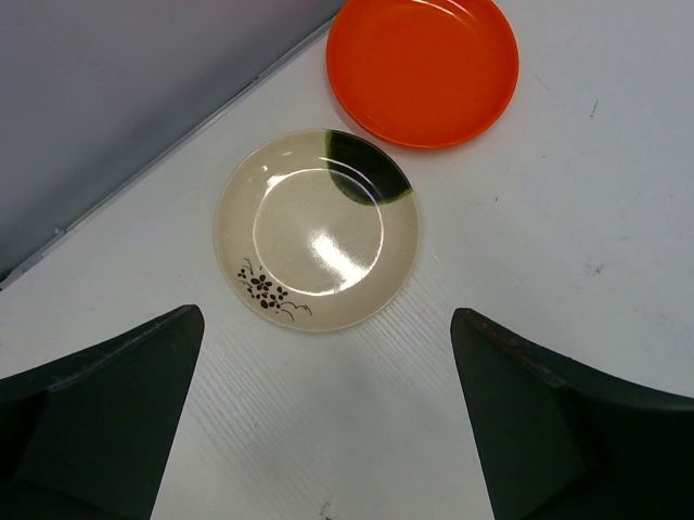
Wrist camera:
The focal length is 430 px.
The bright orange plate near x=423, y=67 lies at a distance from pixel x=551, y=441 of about 32.4 centimeters.
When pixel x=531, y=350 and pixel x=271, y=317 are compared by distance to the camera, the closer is pixel x=531, y=350.
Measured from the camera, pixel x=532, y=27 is 35.2 centimeters away.
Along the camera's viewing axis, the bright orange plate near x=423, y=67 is 33.9 centimeters out.
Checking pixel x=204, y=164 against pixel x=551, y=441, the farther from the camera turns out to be pixel x=204, y=164.
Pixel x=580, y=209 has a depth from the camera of 33.1 centimeters.
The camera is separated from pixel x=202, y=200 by 32.5 centimeters.
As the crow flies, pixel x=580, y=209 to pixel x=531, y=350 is 27.8 centimeters.
